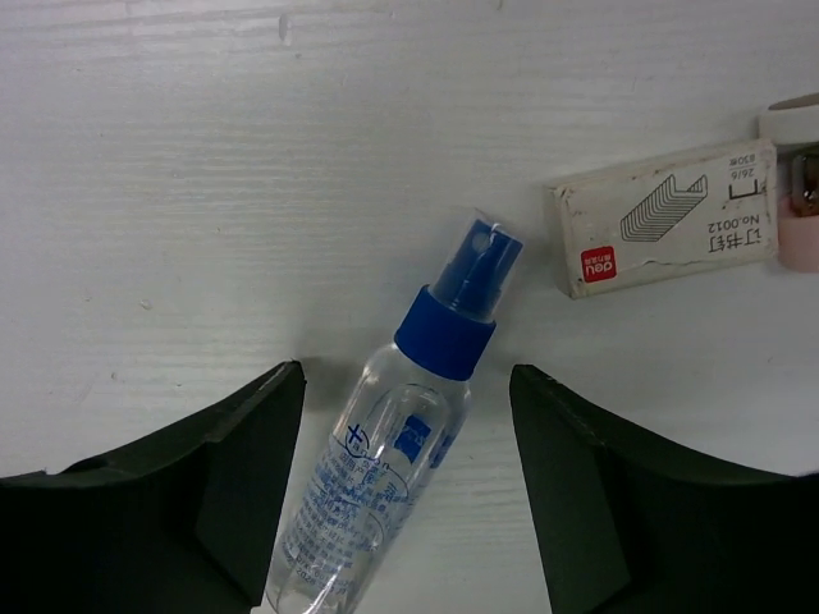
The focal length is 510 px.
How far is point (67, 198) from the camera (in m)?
0.137
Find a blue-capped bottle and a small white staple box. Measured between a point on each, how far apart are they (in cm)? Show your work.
Blue-capped bottle: pixel (399, 422), depth ≈ 13.3 cm
Small white staple box: pixel (689, 211), depth ≈ 12.5 cm
Offset across the image ≈ 9.0 cm
Depth offset = 13.3 - 12.5 = 0.8 cm
Total distance = √(offset across the image² + depth offset²) = √(9.0² + 0.8²) = 9.0 cm
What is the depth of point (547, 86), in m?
0.129
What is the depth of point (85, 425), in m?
0.158
